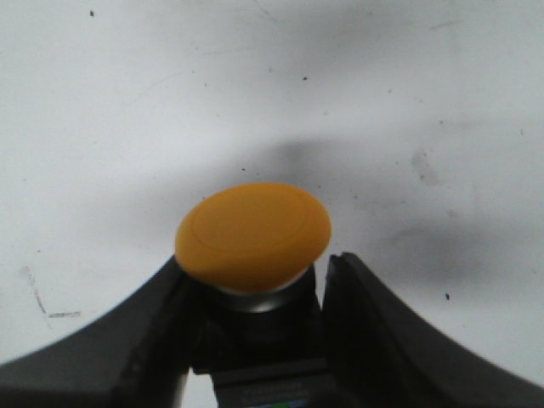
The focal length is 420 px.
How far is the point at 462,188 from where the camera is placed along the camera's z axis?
16.6 centimetres

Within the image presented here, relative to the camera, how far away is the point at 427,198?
0.169 metres

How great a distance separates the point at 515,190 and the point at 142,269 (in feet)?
0.526

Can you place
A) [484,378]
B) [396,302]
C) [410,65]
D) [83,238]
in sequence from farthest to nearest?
[83,238], [410,65], [396,302], [484,378]

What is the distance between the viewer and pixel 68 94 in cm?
17.5

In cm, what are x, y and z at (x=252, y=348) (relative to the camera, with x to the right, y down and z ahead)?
(-0.5, 4.2, 10.9)

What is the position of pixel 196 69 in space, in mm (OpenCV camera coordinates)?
(-30, -46, 167)

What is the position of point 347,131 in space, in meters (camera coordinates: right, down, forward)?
(0.030, -0.021, 0.166)

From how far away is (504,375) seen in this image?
6.9 centimetres

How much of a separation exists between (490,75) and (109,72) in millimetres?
148

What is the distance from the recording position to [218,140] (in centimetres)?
17.3

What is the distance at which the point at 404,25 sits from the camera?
15.4 centimetres

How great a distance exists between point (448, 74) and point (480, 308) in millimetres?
98

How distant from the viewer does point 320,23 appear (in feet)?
0.516

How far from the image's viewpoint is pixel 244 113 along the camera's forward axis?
0.555 ft

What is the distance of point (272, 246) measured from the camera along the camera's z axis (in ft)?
0.321

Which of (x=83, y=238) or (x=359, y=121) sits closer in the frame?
(x=359, y=121)

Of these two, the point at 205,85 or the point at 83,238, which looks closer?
the point at 205,85

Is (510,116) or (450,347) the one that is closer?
(450,347)

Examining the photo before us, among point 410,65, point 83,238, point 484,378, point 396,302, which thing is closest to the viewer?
point 484,378

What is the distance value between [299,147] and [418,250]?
6.6cm

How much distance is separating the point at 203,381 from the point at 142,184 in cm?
10.0

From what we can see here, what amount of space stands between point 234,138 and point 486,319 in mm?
131
